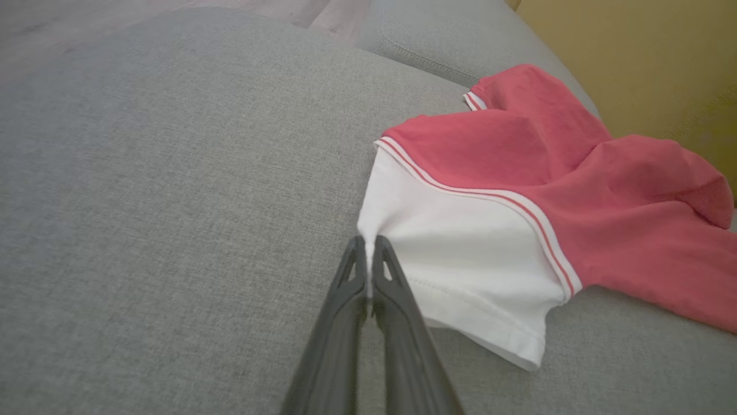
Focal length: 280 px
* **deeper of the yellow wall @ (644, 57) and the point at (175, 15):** the yellow wall @ (644, 57)
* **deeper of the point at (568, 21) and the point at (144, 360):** the point at (568, 21)
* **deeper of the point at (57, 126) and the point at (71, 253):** the point at (57, 126)
